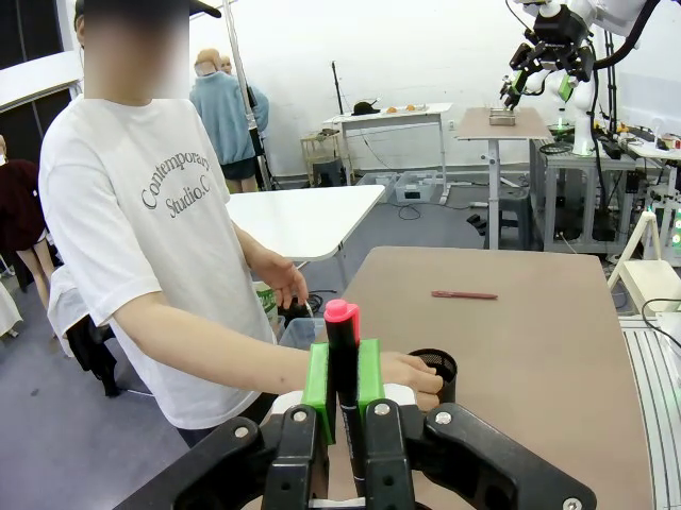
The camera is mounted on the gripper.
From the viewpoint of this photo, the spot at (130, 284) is 41.1 centimetres away.
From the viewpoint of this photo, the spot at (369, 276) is 92.5 centimetres away.
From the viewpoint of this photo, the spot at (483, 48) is 338.6 centimetres away.
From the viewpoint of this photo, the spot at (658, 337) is 70.0 centimetres away.
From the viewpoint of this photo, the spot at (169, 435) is 168.6 centimetres away.
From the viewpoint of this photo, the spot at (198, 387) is 64.3 centimetres away.
